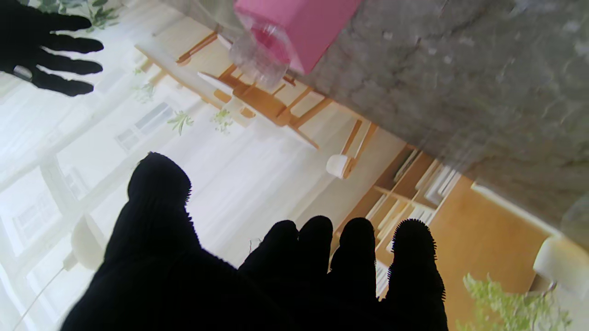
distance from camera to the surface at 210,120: 58.6 centimetres
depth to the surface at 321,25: 19.2 centimetres
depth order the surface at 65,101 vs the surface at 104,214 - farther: the surface at 65,101
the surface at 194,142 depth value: 56.6 centimetres
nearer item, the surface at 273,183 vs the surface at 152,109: the surface at 273,183
